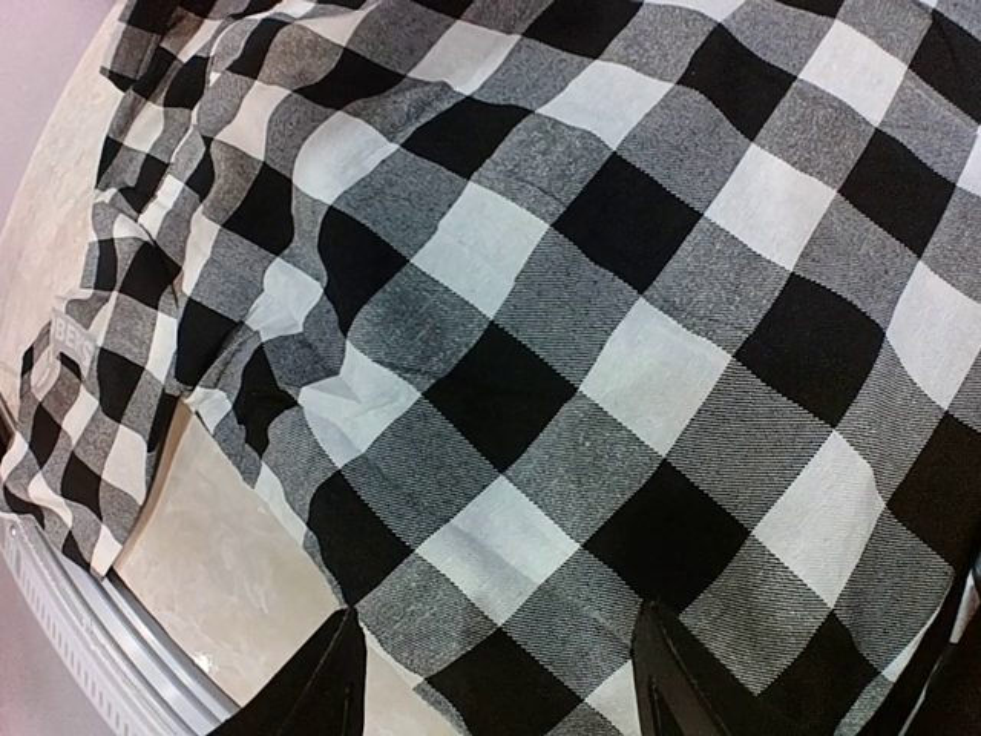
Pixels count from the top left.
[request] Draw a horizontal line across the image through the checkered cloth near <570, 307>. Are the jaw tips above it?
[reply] no
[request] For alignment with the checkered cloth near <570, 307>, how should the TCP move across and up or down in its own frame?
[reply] 2.5cm right / 3.2cm up
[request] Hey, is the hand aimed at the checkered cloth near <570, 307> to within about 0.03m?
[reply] no
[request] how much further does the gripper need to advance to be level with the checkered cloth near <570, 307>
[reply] 10.3cm
